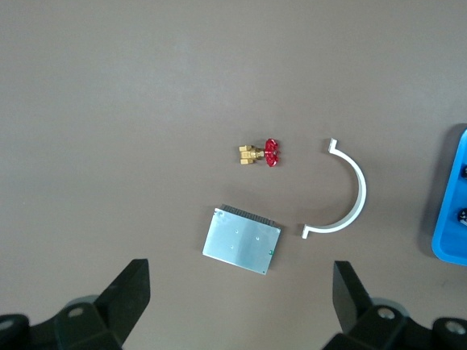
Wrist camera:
<question>Say how far the tool tip is from the grey box at (243, 237). (Unit: millimetres)</question>
<answer>Around 440 millimeters to the grey box at (243, 237).</answer>
